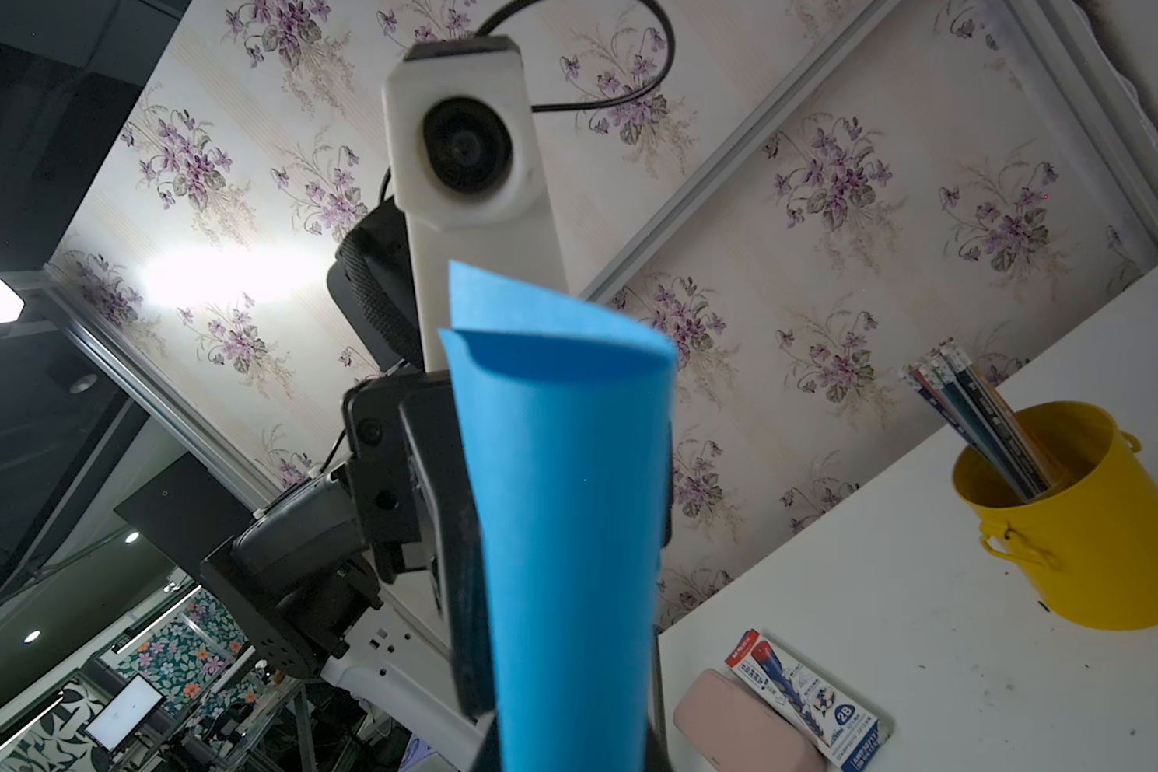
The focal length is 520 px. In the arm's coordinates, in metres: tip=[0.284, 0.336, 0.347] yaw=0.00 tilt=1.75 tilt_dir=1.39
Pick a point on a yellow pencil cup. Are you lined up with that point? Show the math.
Yellow pencil cup: at (1117, 566)
Where the gripper would land, going straight down: below the image
Offset right in the image: about 0.204 m
Offset up in the image: about 0.224 m
Image right, in the arm's axes = (cos(yaw), sin(yaw)) = (cos(0.00), sin(0.00)) = (1.000, 0.000)
Image up, in the arm's axes = (-sin(yaw), cos(yaw)) = (0.000, 1.000)
Move = offset right * image right + offset up * image up = 0.204 * (1.000, 0.000) + 0.224 * (0.000, 1.000) = (0.204, 0.224) m
Target = tip + move = (0.284, 0.336) + (0.204, 0.224) = (0.488, 0.560) m
Distance to move = sqrt(0.204^2 + 0.224^2) = 0.303 m
Lined up (within 0.02 m)? 0.303 >= 0.02, so no
